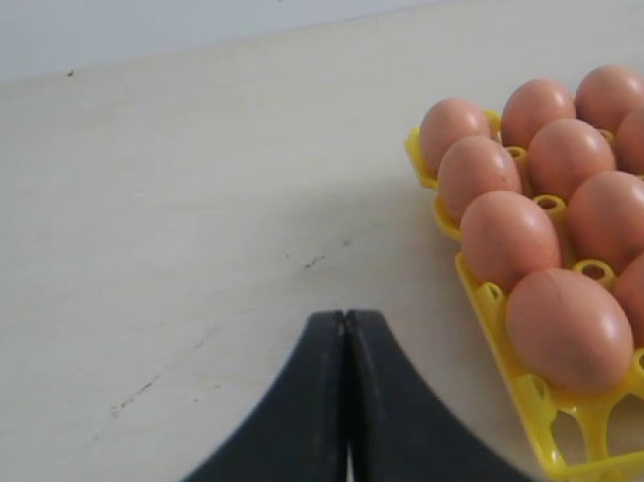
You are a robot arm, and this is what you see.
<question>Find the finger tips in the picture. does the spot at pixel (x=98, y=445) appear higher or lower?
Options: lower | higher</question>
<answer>lower</answer>
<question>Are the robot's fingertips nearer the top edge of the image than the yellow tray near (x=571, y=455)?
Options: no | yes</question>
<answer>yes</answer>
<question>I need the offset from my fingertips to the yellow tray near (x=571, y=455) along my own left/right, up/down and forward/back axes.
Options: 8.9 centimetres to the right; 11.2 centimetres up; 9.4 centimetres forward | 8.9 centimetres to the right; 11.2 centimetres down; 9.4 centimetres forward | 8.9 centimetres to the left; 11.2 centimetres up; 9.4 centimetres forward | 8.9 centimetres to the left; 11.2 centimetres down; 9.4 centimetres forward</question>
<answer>8.9 centimetres to the right; 11.2 centimetres down; 9.4 centimetres forward</answer>
